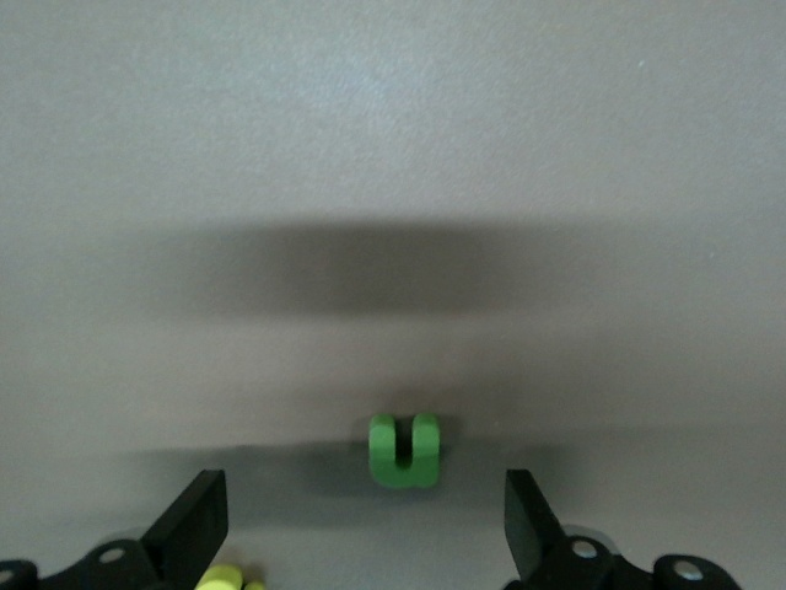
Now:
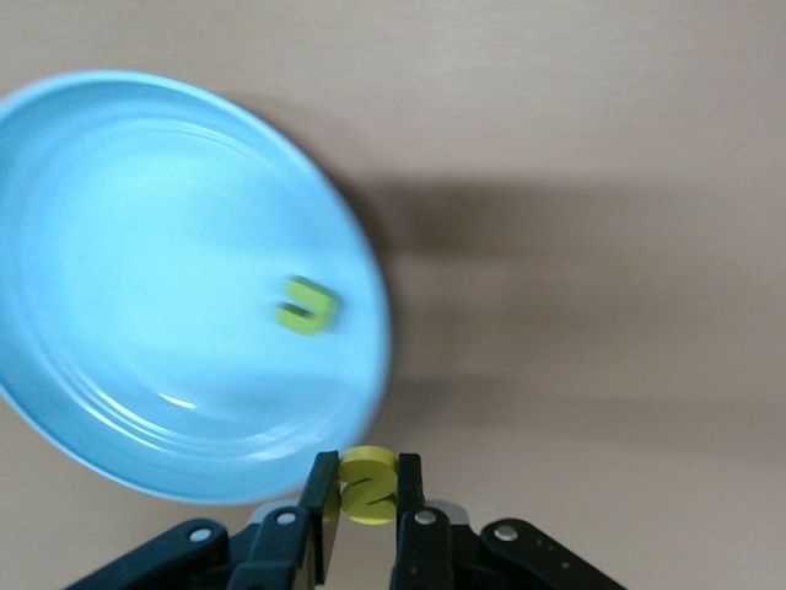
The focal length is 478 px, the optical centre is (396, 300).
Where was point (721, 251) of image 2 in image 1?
[240, 365]
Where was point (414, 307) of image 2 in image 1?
out of view
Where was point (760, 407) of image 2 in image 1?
[355, 538]
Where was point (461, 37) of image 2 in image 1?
out of view
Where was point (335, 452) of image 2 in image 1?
on the gripper
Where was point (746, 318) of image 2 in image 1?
[298, 439]
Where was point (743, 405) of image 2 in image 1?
[336, 538]
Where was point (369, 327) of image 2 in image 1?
out of view
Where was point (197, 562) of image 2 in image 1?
on the gripper
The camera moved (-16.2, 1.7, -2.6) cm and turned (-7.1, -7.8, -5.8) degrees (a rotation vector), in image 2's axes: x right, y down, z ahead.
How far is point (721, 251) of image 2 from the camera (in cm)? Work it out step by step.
Same point in image 1: (240, 365)
Lens distortion: small
Corrected for the turn = (240, 365) rotated by (7.1, 7.8, 5.8) degrees = (308, 292)
Parallax in x = 308 − 721 = -413 px
Pixels from centre = 308 − 396 = -88 px
Depth = (focal length × move right − pixels from centre × move ahead) ÷ parallax = (478 × (-16.2) − (-88) × (-2.6)) ÷ (-413) = (-7743.6 − 228.8) ÷ (-413) = -7972.4 ÷ (-413) = 19.3 cm
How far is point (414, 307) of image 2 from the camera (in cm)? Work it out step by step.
Same point in image 1: out of view, so can't triangulate
Estimated depth ≈ 21.5 cm
